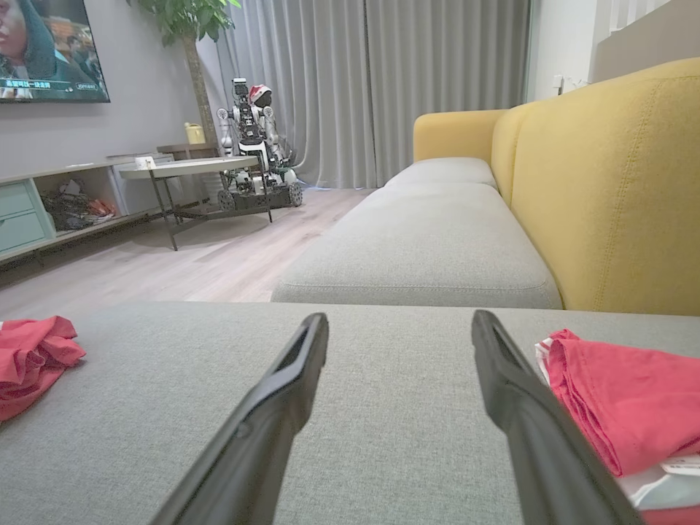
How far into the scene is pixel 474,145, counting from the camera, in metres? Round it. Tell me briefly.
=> Measured from the camera, pixel 474,145 is 2.69 m away.
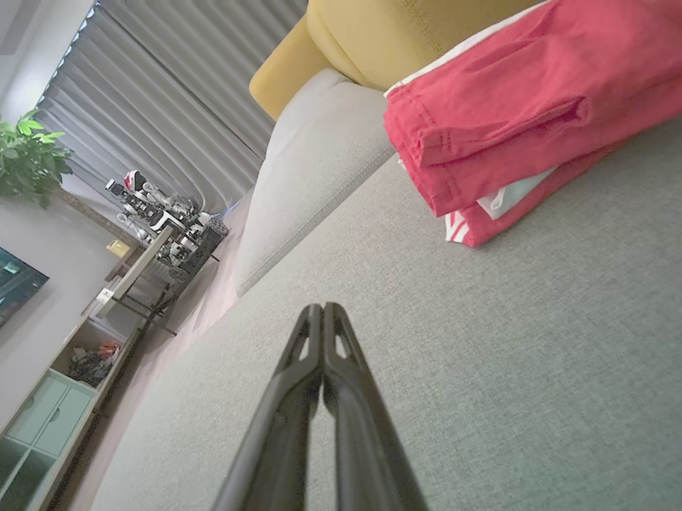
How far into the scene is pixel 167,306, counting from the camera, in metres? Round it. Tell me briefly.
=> Measured from the camera, pixel 167,306 is 2.97 m away.
